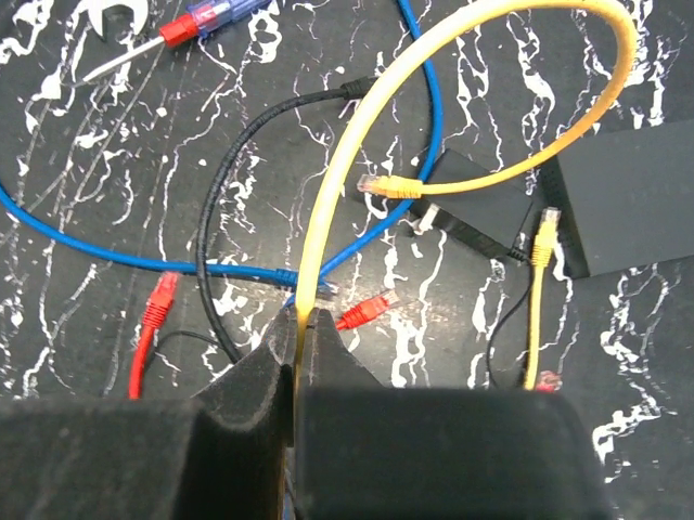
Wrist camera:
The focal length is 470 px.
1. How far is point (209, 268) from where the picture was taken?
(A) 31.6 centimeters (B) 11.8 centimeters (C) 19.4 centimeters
A
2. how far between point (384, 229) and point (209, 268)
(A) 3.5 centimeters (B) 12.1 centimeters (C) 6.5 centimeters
B
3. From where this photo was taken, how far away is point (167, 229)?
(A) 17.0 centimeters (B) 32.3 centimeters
B
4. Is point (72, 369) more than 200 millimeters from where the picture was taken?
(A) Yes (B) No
A
